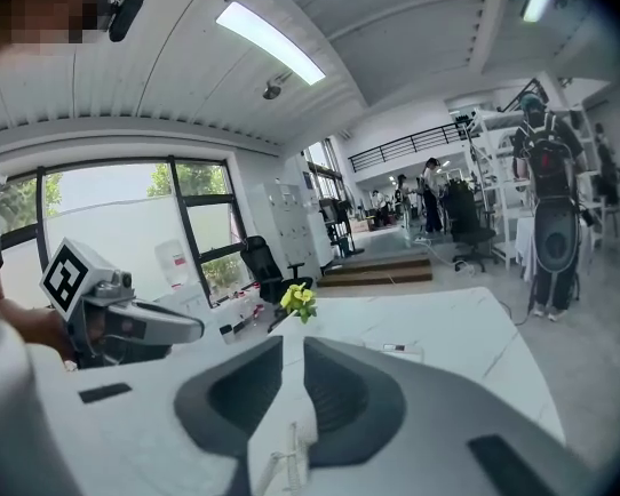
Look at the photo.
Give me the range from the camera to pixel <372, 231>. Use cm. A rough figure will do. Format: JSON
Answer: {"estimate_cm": 503}
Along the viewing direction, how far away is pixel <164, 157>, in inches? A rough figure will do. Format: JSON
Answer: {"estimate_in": 69}
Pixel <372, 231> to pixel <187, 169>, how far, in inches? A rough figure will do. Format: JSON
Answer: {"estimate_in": 187}
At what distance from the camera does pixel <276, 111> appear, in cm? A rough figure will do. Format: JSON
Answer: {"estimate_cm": 221}
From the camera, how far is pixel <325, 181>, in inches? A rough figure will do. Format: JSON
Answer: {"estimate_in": 187}
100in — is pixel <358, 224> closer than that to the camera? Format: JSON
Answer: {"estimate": false}
